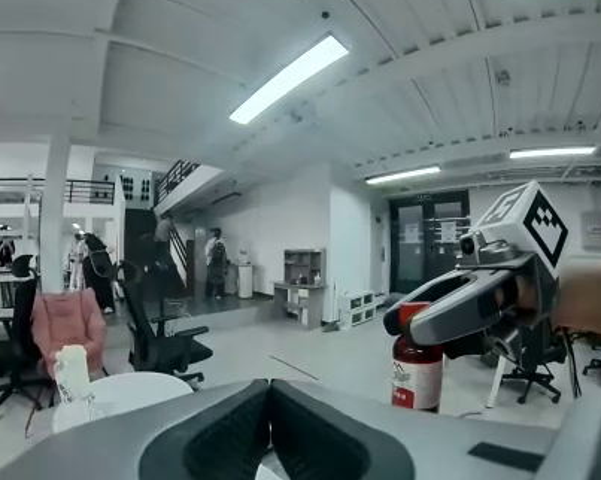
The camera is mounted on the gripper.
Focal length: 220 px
The bottle located at (416,365) has a depth from the camera of 0.17m.
The spot at (88,87) has a depth from the camera of 1.45m.
The spot at (407,97) has a depth from the camera of 2.24m.
The spot at (404,184) has a depth from the camera of 4.76m.
The spot at (394,191) has a depth from the camera of 5.09m.
The spot at (115,94) has a depth from the camera of 1.71m.
